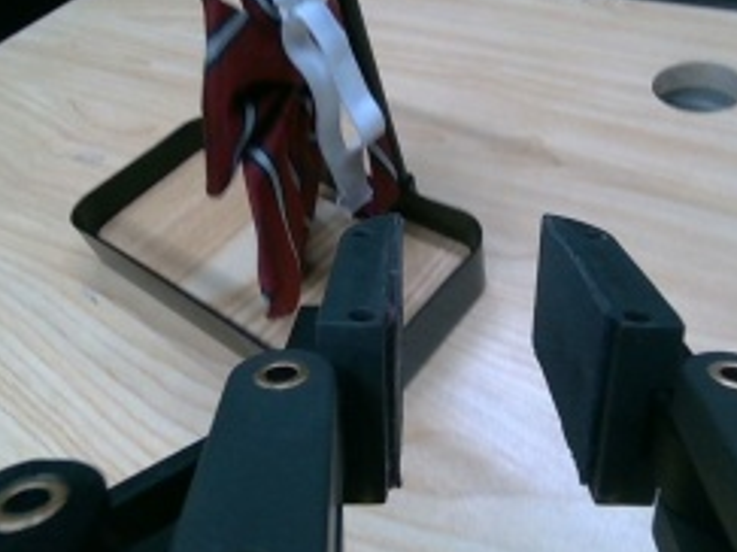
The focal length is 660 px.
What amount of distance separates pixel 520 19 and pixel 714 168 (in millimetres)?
189

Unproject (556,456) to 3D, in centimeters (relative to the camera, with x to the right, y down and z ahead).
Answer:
(6.7, 6.4, 23.3)

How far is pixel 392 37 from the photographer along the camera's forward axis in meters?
0.452

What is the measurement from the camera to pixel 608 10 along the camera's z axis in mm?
418

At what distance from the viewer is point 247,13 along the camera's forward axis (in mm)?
197

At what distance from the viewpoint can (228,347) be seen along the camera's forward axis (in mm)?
296

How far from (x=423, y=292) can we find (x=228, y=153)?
0.109m

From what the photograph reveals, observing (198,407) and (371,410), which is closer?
(371,410)

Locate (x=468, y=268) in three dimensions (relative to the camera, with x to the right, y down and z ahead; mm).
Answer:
(41, -3, 264)

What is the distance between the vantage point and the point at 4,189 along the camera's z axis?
427mm

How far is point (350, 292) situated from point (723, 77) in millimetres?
361

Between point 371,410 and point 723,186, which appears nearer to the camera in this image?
point 371,410

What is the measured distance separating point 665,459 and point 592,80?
0.340 m

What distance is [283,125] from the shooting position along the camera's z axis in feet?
0.731

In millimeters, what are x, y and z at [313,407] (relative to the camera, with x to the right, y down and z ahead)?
(-5, 13, 66)

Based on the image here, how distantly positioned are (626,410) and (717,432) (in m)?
0.016

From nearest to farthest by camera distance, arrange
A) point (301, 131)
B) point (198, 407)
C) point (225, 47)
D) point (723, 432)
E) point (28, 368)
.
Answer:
point (723, 432), point (225, 47), point (301, 131), point (198, 407), point (28, 368)

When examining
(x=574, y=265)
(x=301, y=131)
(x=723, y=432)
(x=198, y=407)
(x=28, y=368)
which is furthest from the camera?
(x=28, y=368)

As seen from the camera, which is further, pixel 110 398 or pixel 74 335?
pixel 74 335

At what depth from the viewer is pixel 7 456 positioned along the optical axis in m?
0.288

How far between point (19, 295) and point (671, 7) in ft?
1.384

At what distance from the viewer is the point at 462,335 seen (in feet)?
0.904

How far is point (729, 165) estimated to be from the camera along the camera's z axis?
0.303 meters
